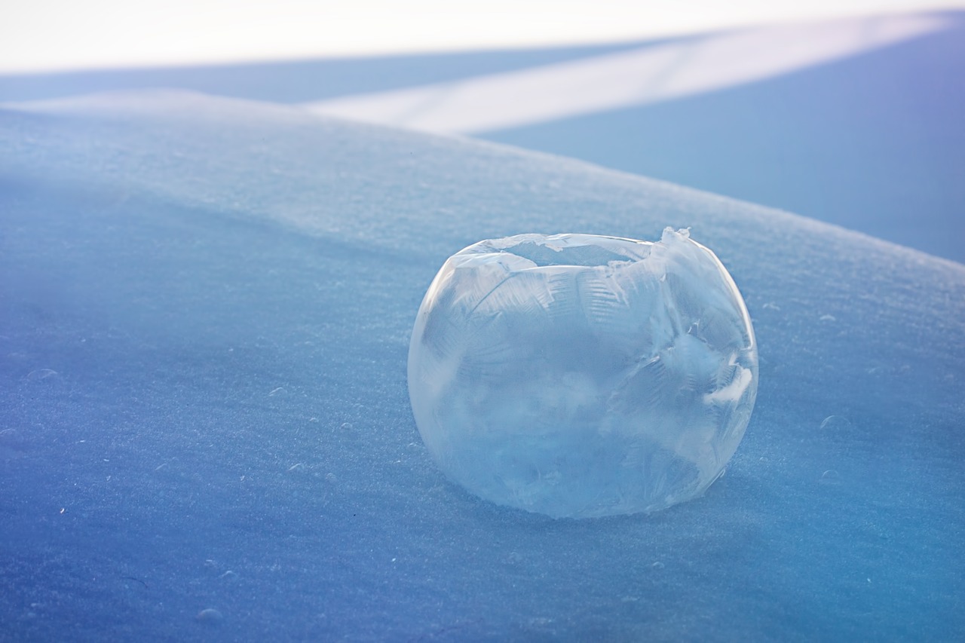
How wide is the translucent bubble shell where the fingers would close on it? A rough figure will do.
Approximately 0.06m.
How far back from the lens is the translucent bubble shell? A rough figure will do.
Somewhere near 0.21m.
